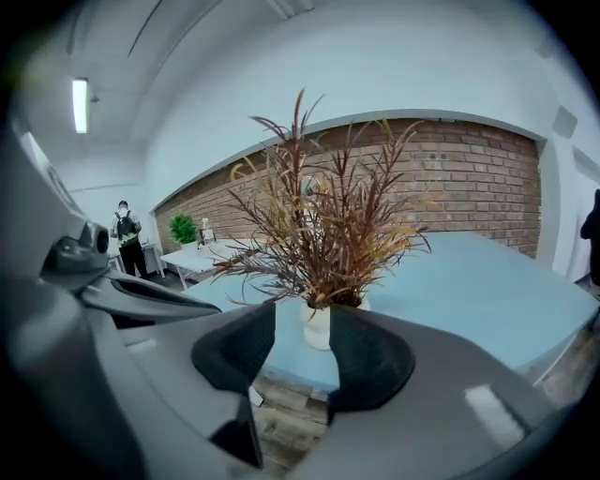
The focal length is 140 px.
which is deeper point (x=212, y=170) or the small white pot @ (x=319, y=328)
Point (x=212, y=170).
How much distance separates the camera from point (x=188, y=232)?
Approx. 73.0 centimetres.
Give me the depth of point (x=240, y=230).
Approx. 118.4 centimetres.
